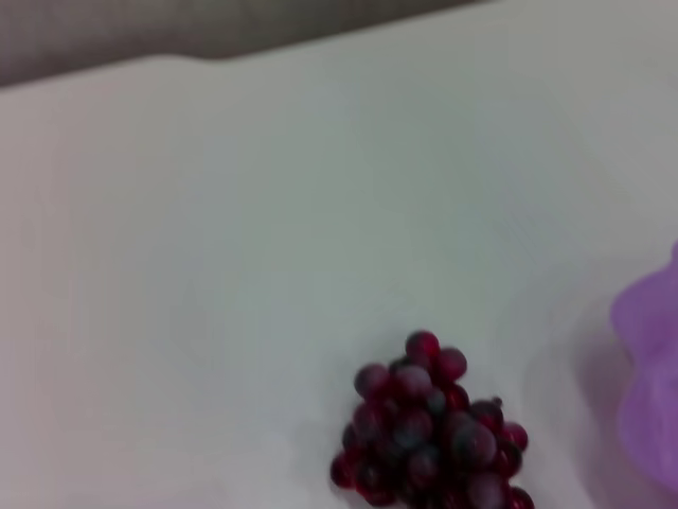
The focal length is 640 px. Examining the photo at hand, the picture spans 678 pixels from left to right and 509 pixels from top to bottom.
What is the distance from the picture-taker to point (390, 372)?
31.7cm

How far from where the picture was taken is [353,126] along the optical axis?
485 mm

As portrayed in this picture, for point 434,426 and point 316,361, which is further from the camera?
point 316,361

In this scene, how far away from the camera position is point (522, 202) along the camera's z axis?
1.463 ft

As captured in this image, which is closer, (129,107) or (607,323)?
(607,323)

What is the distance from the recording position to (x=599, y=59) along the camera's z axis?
1.789 ft

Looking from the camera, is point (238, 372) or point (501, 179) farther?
point (501, 179)

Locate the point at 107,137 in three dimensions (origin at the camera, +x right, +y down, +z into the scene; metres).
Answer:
(-0.162, -0.087, 0.470)

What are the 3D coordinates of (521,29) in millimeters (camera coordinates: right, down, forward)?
(165, -199, 566)

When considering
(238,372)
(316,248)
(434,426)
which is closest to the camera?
(434,426)

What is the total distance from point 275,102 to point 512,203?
193 millimetres

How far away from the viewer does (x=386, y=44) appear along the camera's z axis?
54.5 centimetres

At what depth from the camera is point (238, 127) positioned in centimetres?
48.0

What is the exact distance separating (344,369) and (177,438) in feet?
0.32

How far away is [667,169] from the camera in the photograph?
471 mm

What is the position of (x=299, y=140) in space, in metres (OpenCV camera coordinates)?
(-0.024, -0.086, 0.474)

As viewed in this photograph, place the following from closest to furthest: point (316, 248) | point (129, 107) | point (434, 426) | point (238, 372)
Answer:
point (434, 426) < point (238, 372) < point (316, 248) < point (129, 107)

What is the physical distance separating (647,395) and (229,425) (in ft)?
0.70

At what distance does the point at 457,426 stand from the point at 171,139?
0.979 ft

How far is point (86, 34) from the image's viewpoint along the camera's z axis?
1.692ft

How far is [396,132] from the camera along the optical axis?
1.583 ft

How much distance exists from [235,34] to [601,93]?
306 mm

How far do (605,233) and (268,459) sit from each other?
26.4cm
